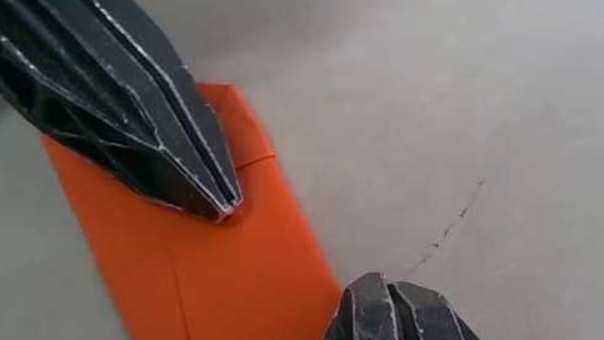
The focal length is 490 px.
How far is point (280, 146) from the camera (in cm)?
12.1
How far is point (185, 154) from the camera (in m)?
0.10
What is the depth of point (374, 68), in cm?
13.1
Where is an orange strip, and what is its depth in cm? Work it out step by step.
Position in the image: (225, 305)
Opposite edges: (128, 332), (316, 244)
Size in pixels = sqrt((316 - 128)**2 + (332 - 244)**2) = 208 px
True size ~ 4.3 cm
Distance = focal length * true size / size in pixels = 490 * 4.3 / 208 = 10.1 cm
